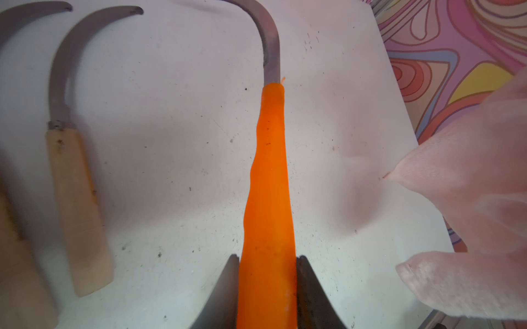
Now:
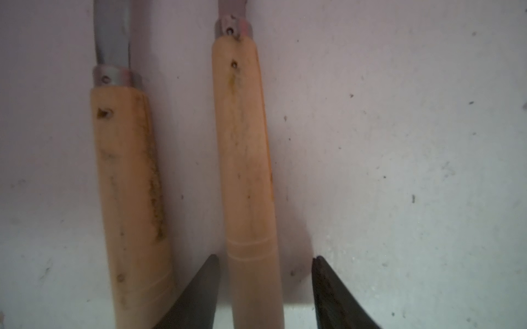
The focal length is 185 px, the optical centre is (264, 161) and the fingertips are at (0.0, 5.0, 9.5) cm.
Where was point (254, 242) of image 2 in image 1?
[79, 224]
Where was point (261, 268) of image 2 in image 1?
[85, 236]
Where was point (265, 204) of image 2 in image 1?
[85, 203]
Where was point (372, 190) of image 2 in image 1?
[167, 189]
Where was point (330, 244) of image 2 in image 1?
[147, 223]
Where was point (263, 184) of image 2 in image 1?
[84, 194]
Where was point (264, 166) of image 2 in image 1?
[85, 186]
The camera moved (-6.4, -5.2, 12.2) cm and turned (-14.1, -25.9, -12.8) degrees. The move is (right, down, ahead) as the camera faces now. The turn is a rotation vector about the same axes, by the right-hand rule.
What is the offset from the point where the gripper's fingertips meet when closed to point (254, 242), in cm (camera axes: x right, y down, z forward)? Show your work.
Match in image 1: (79, 224)
Lens distortion: small
Without the rotation = (79, 224) rotated by (14.1, 25.9, 12.8) degrees = (200, 144)
Parallax in y = 144 - 242 = -98 px
Pixels from centre = 144 - 161 = -17 px
Depth = (focal length * move down - pixels from centre * move ahead) / parallax = (185 * (-5.2) - (-17) * 12.2) / (-98) = (-962 - (-207.4)) / (-98) = -754.6 / (-98) = 7.7 cm
Right of the camera: about -0.4 cm
Down from the camera: about 3.2 cm
From the fingertips = (right, down, depth) - fingertips = (-0.4, 3.2, 7.7) - (0.0, 5.0, 9.5) = (-0.4, -1.8, -1.8) cm
Between the fingers? no
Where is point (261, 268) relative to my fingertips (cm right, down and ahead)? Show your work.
Match in image 1: (85, 236)
Lens distortion: small
Without the rotation = (85, 236) rotated by (14.1, 25.9, 12.8) degrees = (203, 153)
Parallax in y = 153 - 268 = -115 px
Pixels from centre = 153 - 161 = -8 px
Depth = (focal length * move down - pixels from centre * move ahead) / parallax = (185 * (-5.2) - (-8) * 12.2) / (-115) = (-962 - (-97.6)) / (-115) = -864.4 / (-115) = 7.5 cm
Right of the camera: about -0.1 cm
Down from the camera: about 4.1 cm
From the fingertips = (right, down, depth) - fingertips = (-0.1, 4.1, 7.5) - (0.0, 5.0, 9.5) = (-0.1, -0.9, -2.0) cm
Between the fingers? maybe
